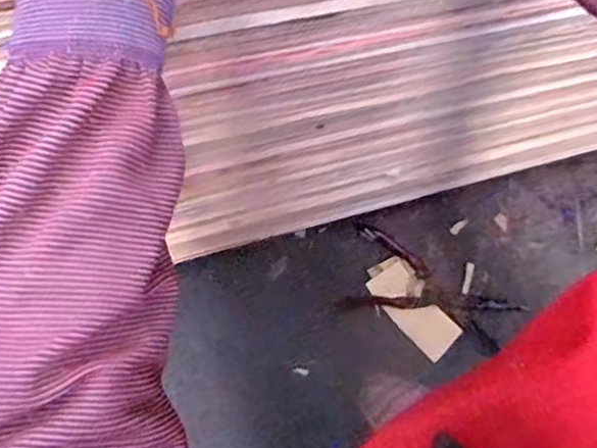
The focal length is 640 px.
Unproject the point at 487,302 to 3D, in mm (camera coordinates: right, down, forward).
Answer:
(268, 111, 928)

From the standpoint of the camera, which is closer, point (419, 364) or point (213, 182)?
point (213, 182)

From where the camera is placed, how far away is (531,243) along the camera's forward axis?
97.2 cm

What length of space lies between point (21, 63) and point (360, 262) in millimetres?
741

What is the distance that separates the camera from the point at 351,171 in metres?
0.765

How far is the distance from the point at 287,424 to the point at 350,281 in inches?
8.44

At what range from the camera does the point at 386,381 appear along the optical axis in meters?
0.860

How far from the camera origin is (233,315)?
88.9 centimetres

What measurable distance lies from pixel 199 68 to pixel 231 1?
0.074 metres

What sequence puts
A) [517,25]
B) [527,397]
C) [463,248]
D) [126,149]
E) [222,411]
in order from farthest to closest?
1. [463,248]
2. [222,411]
3. [517,25]
4. [527,397]
5. [126,149]

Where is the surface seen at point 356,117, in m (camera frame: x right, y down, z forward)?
(0.060, -0.111, 0.668)

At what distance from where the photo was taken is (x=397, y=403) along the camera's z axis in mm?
844

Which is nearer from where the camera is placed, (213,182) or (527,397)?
(527,397)

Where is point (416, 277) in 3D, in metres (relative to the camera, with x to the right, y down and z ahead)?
(0.169, 0.076, 0.930)

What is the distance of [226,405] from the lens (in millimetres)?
843

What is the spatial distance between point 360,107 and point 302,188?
0.144 meters

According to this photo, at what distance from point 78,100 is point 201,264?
27.51 inches

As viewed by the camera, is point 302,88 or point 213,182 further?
point 213,182

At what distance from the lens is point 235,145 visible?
639 mm

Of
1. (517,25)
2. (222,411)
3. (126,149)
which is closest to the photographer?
(126,149)

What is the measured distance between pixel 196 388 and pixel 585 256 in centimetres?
59.6

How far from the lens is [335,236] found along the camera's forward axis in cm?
95.1

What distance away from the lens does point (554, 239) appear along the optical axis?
0.977 metres
